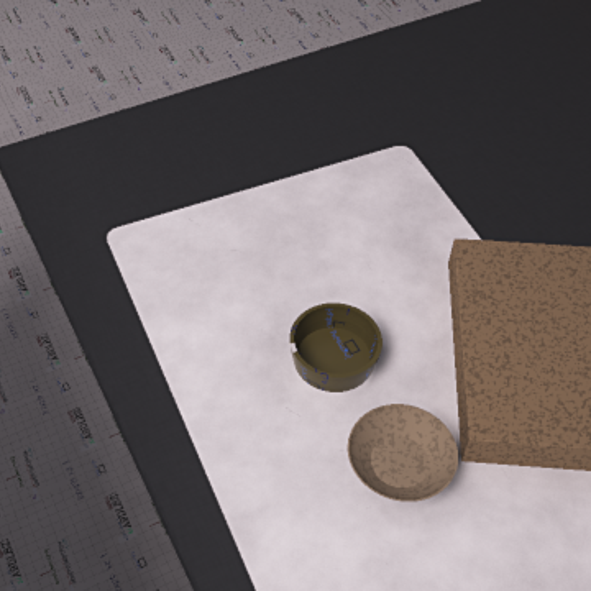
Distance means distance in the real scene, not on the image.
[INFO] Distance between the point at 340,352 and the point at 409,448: 11.1 cm
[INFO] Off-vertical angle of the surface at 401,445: 89 degrees
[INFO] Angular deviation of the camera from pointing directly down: 39 degrees
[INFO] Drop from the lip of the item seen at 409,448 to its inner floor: 1.7 cm
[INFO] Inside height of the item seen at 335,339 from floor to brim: 2.7 cm
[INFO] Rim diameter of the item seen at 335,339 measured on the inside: 7.2 cm
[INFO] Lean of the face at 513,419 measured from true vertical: 90 degrees
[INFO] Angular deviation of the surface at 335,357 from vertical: 90 degrees
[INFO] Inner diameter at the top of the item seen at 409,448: 8.5 cm
